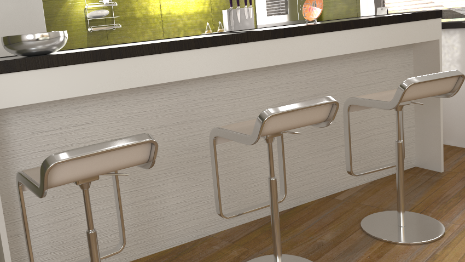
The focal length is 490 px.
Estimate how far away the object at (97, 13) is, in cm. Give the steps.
Endpoints: (87, 15), (109, 12)
True size ≈ 18.0 cm
Size in the image = sqrt((109 - 87)^2 + (15 - 12)^2) = 22 px
Depth = focal length * true size / size in the image = 490 * 18.0 / 22 = 400.9 cm
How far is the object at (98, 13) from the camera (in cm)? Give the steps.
Endpoints: (87, 15), (109, 12)
True size ≈ 17.9 cm
Size in the image = sqrt((109 - 87)^2 + (15 - 12)^2) = 22 px
Depth = focal length * true size / size in the image = 490 * 17.9 / 22 = 398.7 cm
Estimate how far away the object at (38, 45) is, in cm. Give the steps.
Endpoints: (3, 45), (67, 39)
True size ≈ 31.8 cm
Size in the image = sqrt((67 - 3)^2 + (45 - 39)^2) = 64 px
Depth = focal length * true size / size in the image = 490 * 31.8 / 64 = 243.5 cm
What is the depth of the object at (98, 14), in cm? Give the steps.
Endpoints: (87, 15), (109, 12)
True size ≈ 18.2 cm
Size in the image = sqrt((109 - 87)^2 + (15 - 12)^2) = 22 px
Depth = focal length * true size / size in the image = 490 * 18.2 / 22 = 405.4 cm
